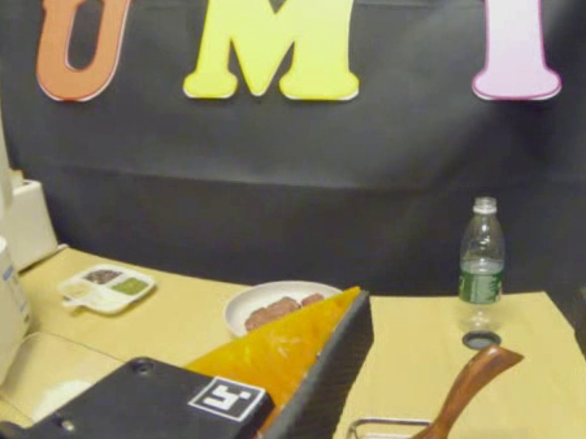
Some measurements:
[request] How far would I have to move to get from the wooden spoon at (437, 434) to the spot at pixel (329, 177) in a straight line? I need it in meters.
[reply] Around 0.580 m.
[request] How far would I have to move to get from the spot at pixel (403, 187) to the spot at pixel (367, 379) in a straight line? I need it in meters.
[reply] Around 0.410 m.
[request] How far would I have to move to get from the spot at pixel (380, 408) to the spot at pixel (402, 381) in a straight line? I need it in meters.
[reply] Around 0.062 m.
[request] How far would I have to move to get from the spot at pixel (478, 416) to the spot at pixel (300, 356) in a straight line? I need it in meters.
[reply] Around 0.375 m.
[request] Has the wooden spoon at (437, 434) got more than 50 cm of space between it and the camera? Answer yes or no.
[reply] no
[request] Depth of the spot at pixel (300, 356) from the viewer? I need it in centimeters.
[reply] Its depth is about 11.8 cm.
